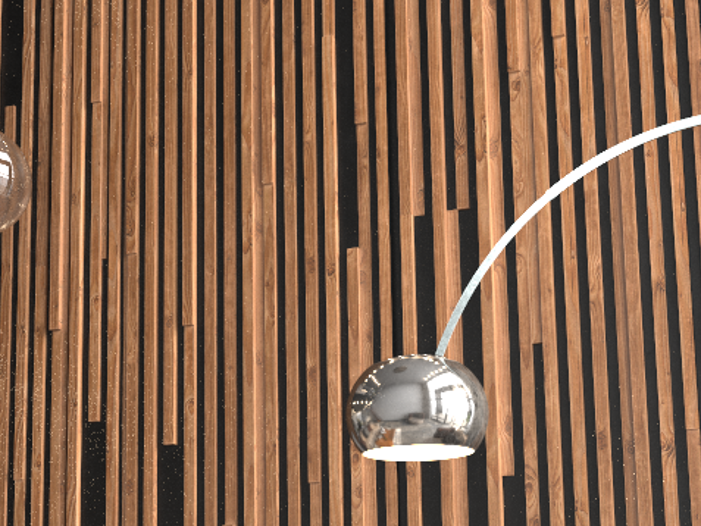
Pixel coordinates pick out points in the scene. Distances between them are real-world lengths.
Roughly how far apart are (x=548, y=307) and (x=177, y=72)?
72.9 inches

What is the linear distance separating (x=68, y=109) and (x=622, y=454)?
270 cm

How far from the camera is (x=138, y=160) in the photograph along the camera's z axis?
5266 millimetres

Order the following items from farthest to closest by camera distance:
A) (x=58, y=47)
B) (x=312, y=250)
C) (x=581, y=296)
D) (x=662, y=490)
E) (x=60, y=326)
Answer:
1. (x=58, y=47)
2. (x=60, y=326)
3. (x=312, y=250)
4. (x=581, y=296)
5. (x=662, y=490)

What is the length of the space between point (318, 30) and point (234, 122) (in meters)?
0.48

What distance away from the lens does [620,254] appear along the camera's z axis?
14.5ft

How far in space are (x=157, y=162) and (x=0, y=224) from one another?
245cm

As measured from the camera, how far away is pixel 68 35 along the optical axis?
5550mm

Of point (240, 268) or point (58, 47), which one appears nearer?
point (240, 268)

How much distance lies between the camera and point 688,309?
14.1ft

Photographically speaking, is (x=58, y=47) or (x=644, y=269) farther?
(x=58, y=47)

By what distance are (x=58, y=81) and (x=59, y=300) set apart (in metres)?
0.93

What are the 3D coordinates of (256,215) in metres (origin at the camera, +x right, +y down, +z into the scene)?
(-0.36, -0.18, 5.00)

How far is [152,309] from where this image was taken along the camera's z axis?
198 inches

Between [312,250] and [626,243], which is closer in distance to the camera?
[626,243]

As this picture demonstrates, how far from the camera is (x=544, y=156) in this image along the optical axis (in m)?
4.61

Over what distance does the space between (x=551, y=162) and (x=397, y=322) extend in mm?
788

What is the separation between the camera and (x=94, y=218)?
17.3ft

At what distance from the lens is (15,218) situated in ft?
9.29

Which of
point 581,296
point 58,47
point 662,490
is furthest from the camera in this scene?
point 58,47

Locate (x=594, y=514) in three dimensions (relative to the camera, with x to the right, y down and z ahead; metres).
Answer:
(0.82, 0.84, 4.23)

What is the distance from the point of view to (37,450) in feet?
16.6

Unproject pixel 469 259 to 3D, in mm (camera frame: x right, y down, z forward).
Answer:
(427, -10, 4644)
